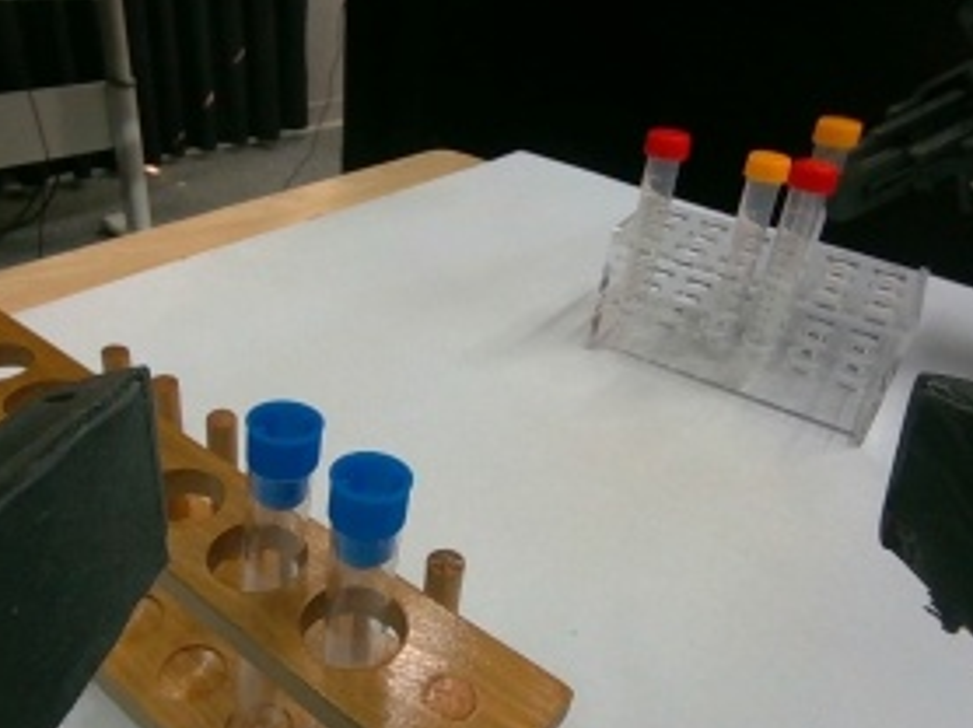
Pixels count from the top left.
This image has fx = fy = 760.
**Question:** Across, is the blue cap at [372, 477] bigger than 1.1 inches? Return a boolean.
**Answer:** false

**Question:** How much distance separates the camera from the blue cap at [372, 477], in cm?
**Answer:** 15.0 centimetres

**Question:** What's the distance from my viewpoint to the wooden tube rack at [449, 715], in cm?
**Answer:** 14.7 centimetres

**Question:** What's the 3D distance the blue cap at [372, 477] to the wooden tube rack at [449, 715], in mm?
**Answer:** 48 millimetres

